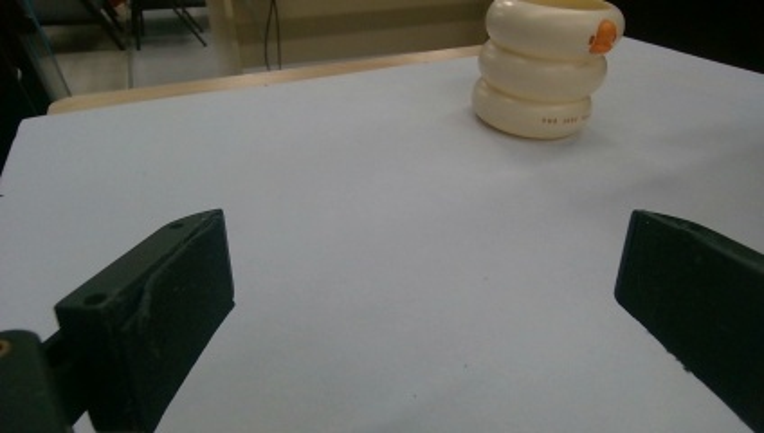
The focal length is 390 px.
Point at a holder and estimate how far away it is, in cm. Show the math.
Position in the image: (548, 74)
Opposite edges: (479, 54), (603, 76)
Apparent span = sqrt((603 - 479)**2 + (76 - 54)**2) = 126 px
Real span ~ 9.8 cm
Depth = focal length * real span / apparent span = 390 * 9.8 / 126 = 30.3 cm
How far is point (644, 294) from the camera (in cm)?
8.8
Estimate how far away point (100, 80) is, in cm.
222.7
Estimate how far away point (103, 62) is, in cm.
245.7
